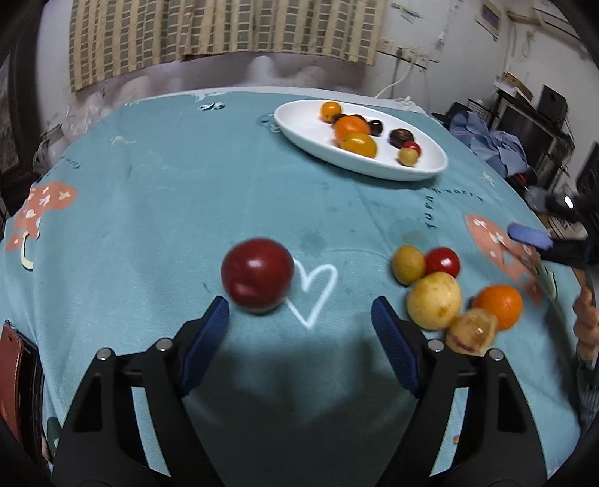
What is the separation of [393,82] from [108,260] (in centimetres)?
134.0

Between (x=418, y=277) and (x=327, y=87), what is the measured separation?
1111 millimetres

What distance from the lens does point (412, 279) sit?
0.15 meters

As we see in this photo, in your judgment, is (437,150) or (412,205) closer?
(412,205)

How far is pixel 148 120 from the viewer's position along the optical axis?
314 mm

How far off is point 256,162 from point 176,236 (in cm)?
12.4

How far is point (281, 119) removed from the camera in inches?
10.94

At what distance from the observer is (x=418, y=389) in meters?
0.06

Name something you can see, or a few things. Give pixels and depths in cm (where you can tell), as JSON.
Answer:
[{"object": "large yellow fruit", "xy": [434, 300], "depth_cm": 11.6}, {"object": "white oval plate", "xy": [311, 131]}, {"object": "small yellow fruit", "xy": [408, 264], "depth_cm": 14.5}, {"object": "dark red plum", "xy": [257, 275], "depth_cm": 11.3}, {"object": "orange", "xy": [498, 306]}, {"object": "red tomato", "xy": [443, 262], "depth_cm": 14.4}]

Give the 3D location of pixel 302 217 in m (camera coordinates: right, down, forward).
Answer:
(0.002, -0.017, 0.188)

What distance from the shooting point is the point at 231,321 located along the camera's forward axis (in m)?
0.12

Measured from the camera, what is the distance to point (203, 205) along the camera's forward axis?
184 millimetres

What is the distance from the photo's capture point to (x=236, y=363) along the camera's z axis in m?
0.11

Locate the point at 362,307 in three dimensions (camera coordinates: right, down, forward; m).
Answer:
(0.041, 0.045, 0.138)

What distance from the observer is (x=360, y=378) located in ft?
0.35

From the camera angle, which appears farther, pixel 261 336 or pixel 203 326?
pixel 261 336

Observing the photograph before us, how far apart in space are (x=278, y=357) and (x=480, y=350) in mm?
119

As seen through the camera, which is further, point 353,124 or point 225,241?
point 353,124
